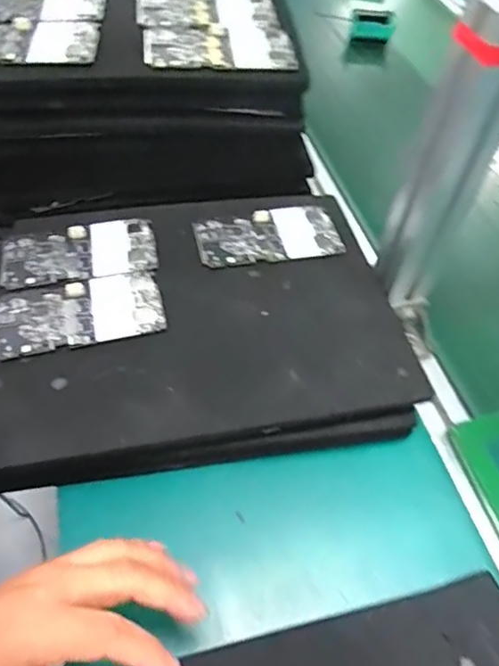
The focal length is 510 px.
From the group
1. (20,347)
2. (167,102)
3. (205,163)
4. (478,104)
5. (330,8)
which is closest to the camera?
(478,104)

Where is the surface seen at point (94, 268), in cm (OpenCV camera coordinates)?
(-13.6, -5.6, 44.6)

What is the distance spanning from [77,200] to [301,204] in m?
0.238

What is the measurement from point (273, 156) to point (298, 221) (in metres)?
0.090

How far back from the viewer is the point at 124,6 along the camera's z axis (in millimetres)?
485

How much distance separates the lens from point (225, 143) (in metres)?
0.519

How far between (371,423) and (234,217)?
0.231 meters

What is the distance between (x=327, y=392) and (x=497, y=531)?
0.155 meters

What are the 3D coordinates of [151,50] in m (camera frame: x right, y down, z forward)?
(-0.086, -0.249, 0.443)

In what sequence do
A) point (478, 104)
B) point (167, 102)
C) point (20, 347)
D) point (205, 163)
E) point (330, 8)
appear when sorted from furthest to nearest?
point (330, 8) → point (205, 163) → point (167, 102) → point (20, 347) → point (478, 104)

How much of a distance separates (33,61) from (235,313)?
27.5 centimetres

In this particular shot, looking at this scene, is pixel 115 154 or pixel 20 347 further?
pixel 115 154

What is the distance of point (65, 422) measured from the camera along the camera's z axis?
1.197 feet

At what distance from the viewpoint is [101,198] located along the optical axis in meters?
0.549

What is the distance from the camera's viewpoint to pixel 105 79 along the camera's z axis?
42.0cm

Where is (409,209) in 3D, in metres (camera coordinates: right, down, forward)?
(0.124, -0.096, 0.398)

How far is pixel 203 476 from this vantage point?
41.0 centimetres

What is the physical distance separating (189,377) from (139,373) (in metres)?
0.039

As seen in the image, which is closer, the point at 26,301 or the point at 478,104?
the point at 478,104

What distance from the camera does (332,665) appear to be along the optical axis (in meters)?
0.310

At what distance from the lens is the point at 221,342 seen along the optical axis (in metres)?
0.401

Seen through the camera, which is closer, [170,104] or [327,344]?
[327,344]

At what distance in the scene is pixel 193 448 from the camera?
375 millimetres
